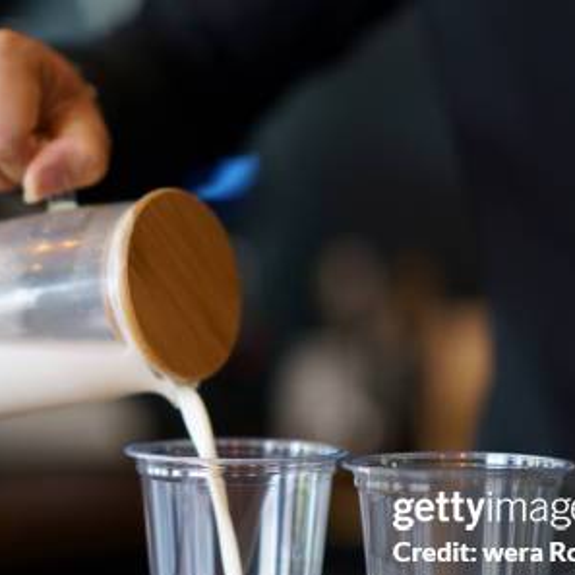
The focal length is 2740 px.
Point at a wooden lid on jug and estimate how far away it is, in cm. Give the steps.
Location: (181, 285)
Edge pixels: (167, 190), (192, 380)
Span in the image = sqrt((192 - 167)**2 + (380 - 190)**2) = 192 px
True span ~ 8.1 cm
Depth = focal length * true span / span in the image = 2740 * 8.1 / 192 = 115.6 cm
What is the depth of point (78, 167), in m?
1.217
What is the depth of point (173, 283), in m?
1.151
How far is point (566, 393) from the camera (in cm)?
143.3
